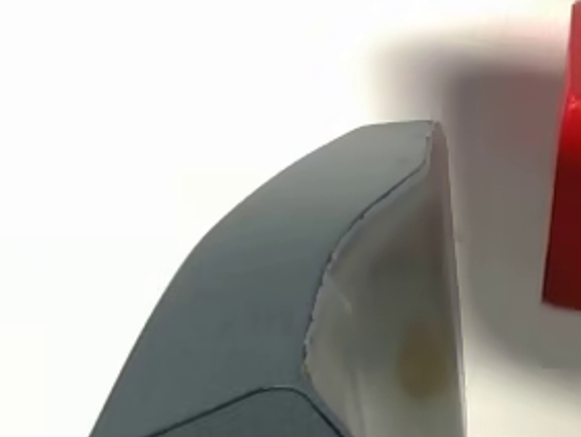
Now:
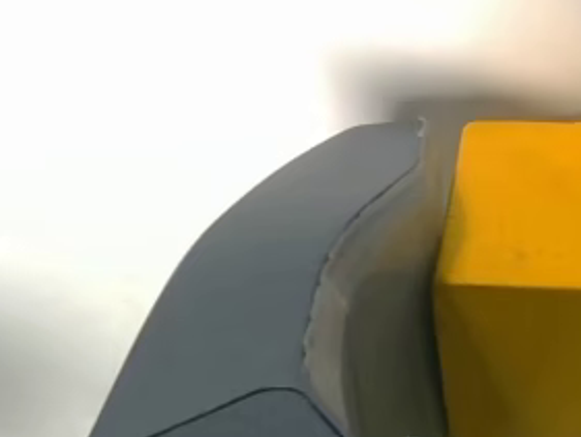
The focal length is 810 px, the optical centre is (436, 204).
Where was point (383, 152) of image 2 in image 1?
moved
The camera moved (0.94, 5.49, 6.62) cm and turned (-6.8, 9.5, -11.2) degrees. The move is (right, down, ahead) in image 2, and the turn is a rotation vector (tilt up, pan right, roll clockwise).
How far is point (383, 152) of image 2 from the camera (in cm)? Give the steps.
Same point in image 1: it moved, so can't triangulate
Depth ~ 10.9 cm
